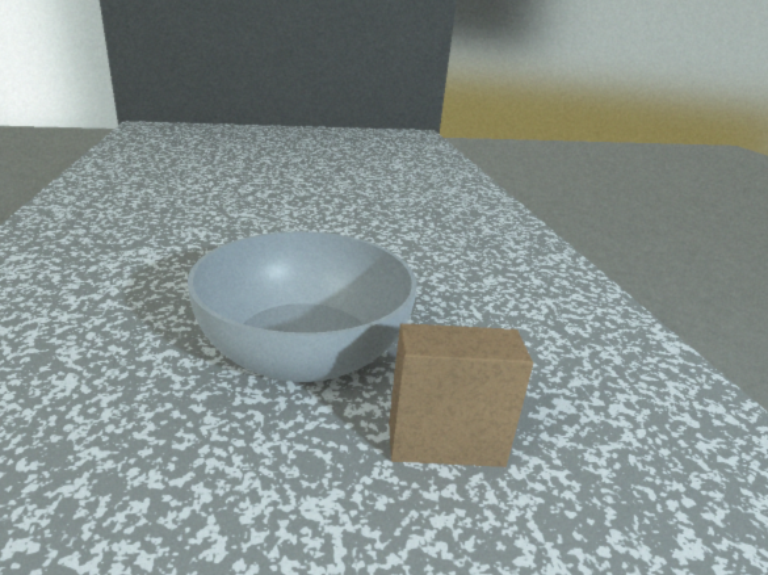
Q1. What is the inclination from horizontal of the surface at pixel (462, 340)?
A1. 0°

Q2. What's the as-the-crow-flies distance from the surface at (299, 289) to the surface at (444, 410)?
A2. 19.8 centimeters

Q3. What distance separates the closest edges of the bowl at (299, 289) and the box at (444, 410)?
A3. 2.2 centimeters

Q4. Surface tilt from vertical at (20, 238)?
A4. 90°

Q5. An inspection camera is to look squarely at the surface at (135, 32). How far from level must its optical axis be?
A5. 0°

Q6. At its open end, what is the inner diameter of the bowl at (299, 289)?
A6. 15.2 centimeters

